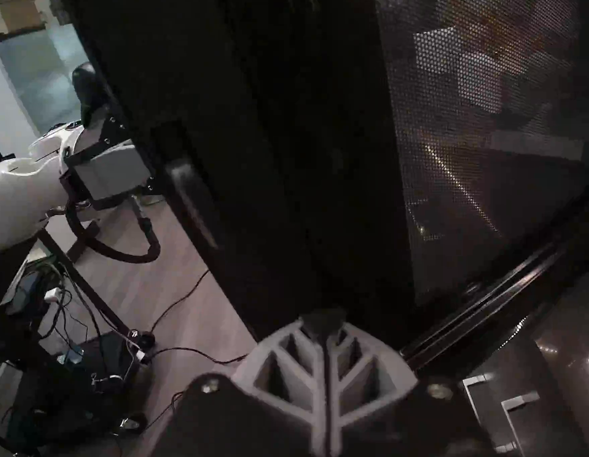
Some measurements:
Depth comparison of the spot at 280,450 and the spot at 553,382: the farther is the spot at 553,382.
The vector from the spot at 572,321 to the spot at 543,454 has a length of 120 millimetres.
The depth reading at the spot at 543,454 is 217 millimetres.
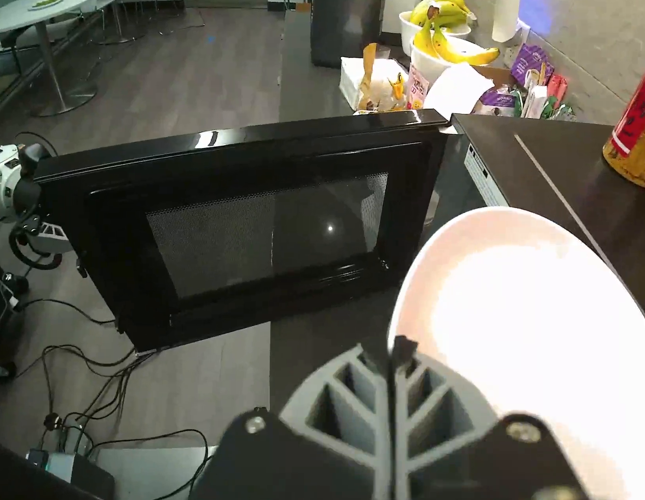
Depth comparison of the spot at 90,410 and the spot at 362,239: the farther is the spot at 90,410.
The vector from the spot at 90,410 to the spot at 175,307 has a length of 1122 millimetres.
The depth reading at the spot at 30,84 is 3084 millimetres.
